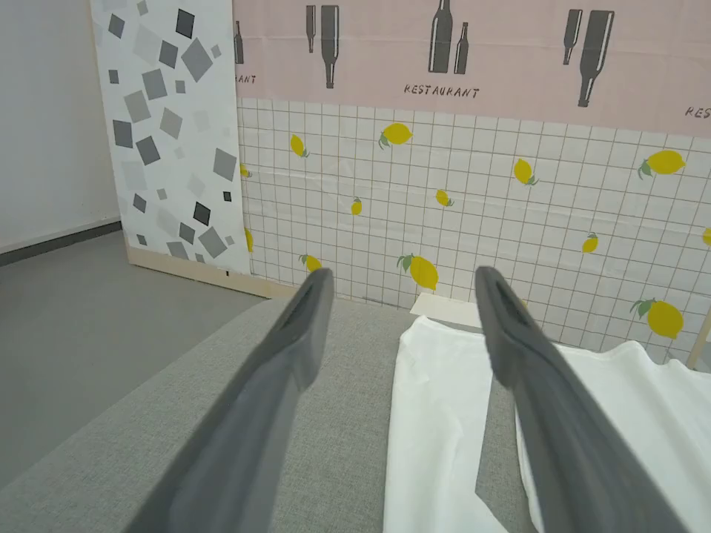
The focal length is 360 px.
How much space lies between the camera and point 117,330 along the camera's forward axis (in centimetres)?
111.9

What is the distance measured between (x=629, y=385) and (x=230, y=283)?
119.6 centimetres

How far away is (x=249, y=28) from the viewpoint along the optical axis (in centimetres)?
94.1

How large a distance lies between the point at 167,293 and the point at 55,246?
28.52 inches

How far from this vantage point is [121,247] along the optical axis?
1.67 metres

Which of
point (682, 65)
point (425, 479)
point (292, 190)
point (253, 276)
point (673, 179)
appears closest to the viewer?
point (425, 479)

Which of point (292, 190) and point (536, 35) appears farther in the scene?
point (292, 190)

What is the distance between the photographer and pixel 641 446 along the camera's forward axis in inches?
11.01

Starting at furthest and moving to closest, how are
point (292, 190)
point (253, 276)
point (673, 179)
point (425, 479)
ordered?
point (253, 276), point (292, 190), point (673, 179), point (425, 479)

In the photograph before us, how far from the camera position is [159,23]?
40.77 inches

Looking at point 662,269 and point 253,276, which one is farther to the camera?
point 253,276

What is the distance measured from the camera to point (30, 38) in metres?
1.32

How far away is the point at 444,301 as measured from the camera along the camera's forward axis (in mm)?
990

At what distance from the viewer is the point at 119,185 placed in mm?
1329

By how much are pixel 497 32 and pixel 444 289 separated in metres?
0.63

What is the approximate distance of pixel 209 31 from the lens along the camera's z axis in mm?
987

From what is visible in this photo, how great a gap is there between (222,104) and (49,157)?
0.93 metres

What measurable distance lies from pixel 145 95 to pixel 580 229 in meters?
1.30

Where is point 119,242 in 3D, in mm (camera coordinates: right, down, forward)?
(-1072, -114, 1739)

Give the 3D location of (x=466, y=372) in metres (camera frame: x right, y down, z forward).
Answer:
(0.115, 0.110, 0.373)

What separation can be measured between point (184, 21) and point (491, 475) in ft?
4.10

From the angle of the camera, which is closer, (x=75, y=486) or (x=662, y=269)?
(x=75, y=486)

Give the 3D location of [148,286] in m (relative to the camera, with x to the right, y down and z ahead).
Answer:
(-0.735, 0.070, 1.361)
